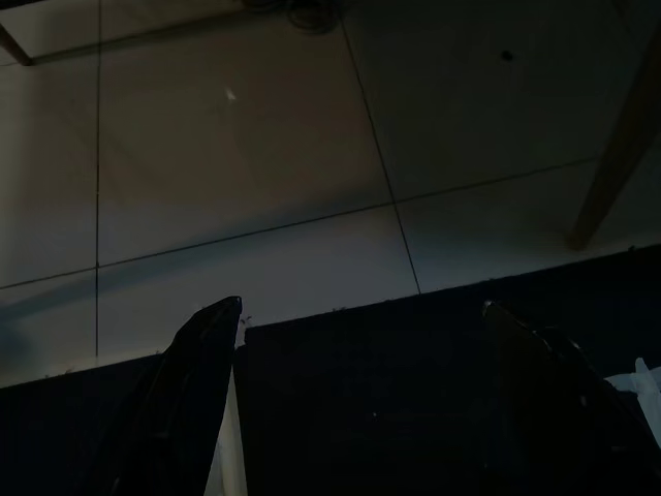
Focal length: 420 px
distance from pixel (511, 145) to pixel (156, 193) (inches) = 28.2
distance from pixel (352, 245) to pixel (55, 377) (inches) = 22.8
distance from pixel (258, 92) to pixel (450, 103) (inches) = 16.0
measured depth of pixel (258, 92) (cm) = 90.3
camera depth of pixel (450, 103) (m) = 0.871
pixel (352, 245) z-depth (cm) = 78.4
